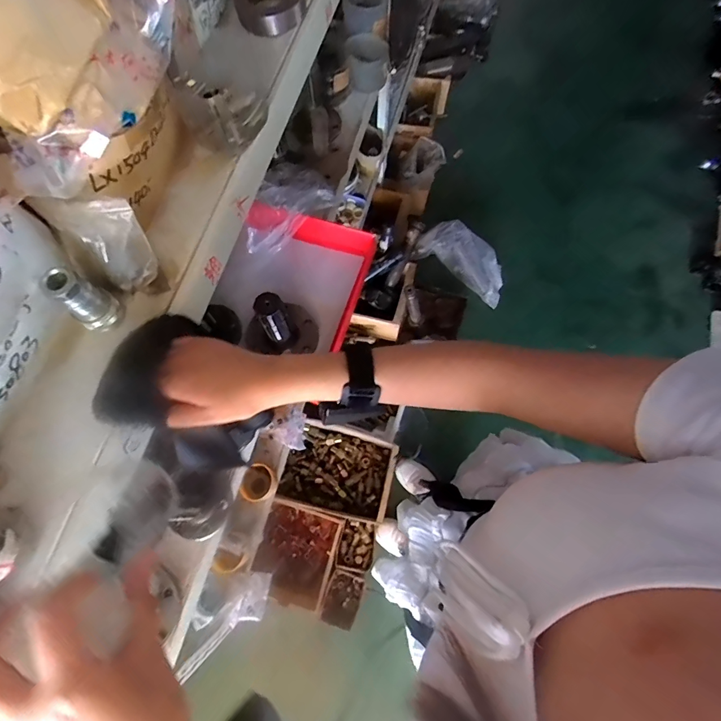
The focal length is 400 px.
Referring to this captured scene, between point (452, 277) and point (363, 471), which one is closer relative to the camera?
point (363, 471)

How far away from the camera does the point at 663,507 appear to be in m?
0.195

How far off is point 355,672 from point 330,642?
0.097 meters

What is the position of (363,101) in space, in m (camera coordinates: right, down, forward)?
(0.006, -0.584, 0.909)

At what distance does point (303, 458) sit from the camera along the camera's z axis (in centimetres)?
128.2

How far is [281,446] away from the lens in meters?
1.035

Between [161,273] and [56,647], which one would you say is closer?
[56,647]

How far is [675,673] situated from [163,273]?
1.512ft

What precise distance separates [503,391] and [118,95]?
15.09 inches

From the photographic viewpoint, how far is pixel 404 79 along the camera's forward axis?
1412 mm

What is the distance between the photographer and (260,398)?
0.370 metres

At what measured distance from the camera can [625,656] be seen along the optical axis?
17.3 centimetres

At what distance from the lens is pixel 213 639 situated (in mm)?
875

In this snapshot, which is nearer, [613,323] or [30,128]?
[30,128]

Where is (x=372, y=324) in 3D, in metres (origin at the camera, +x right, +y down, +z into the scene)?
(0.041, -0.122, 1.350)

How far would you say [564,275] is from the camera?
1.460 m

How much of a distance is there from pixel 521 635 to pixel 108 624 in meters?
0.224

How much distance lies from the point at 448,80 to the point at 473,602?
1.913 m

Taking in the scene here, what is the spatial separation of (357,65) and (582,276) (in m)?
0.956

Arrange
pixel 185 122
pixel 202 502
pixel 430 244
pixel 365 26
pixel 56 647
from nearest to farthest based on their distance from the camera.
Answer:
pixel 56 647
pixel 185 122
pixel 202 502
pixel 365 26
pixel 430 244

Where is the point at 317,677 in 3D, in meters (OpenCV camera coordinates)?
(-0.111, 0.825, 1.046)

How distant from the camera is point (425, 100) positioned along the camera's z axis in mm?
1630

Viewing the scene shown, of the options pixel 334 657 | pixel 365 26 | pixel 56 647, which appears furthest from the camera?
pixel 334 657
